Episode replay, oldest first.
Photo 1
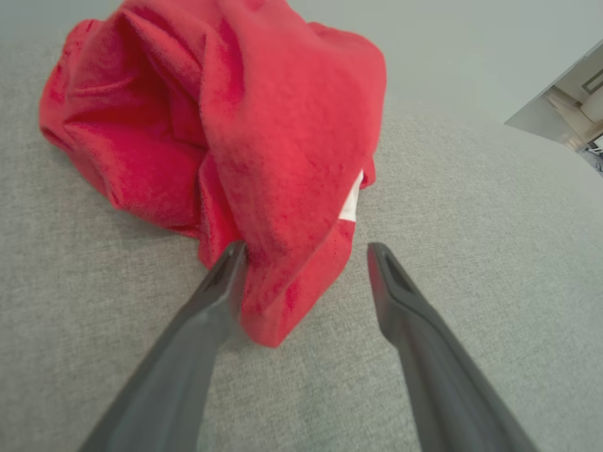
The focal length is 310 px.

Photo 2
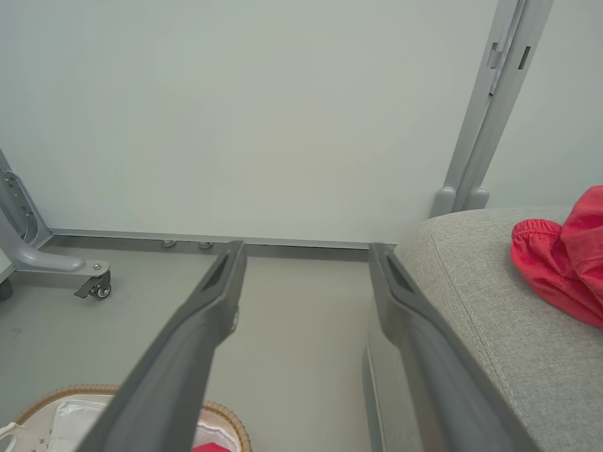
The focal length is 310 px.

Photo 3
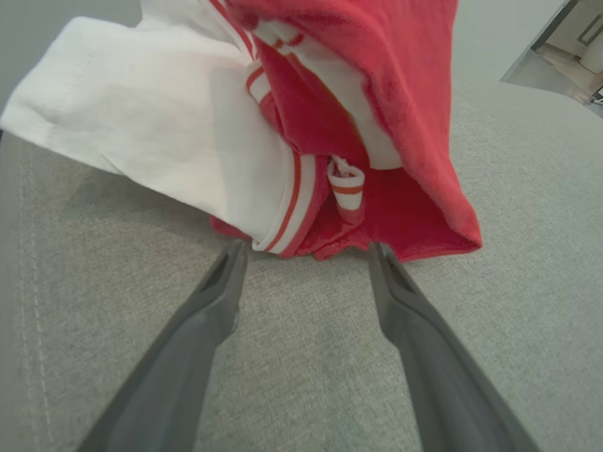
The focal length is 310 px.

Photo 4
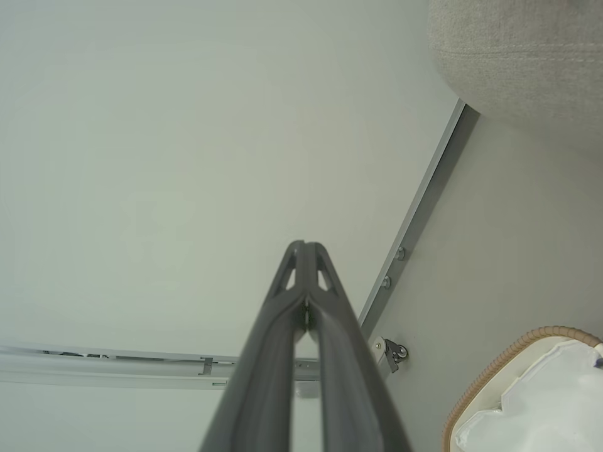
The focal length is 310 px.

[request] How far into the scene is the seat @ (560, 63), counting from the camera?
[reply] roughly 18 cm
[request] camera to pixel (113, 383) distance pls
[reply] roughly 71 cm
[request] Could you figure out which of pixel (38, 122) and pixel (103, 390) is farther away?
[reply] pixel (103, 390)
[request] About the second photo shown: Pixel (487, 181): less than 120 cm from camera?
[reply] yes
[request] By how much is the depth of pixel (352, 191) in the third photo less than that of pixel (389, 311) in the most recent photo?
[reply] 73 cm
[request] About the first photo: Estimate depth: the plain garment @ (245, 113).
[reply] roughly 8 cm
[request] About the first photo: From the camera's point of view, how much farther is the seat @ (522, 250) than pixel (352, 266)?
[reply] roughly 9 cm
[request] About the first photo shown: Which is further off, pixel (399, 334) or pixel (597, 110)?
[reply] pixel (597, 110)
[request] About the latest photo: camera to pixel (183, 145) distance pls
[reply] roughly 58 cm
